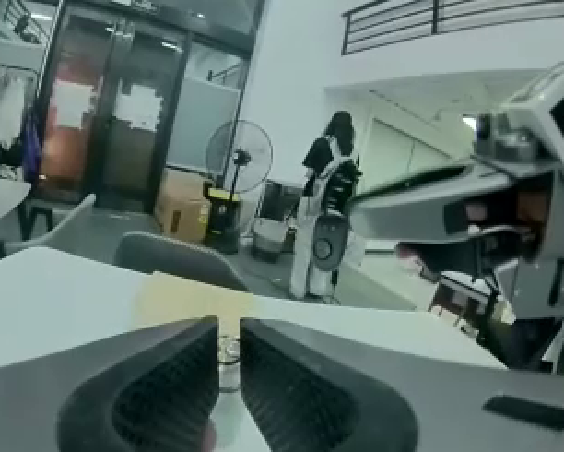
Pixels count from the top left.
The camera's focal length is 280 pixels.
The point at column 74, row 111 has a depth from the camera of 8.2 feet.
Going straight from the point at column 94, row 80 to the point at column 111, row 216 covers 5.6 feet.
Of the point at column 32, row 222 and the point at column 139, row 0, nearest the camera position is the point at column 32, row 222.
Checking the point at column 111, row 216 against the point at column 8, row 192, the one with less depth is the point at column 8, row 192.
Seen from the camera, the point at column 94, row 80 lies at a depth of 8.2 feet.
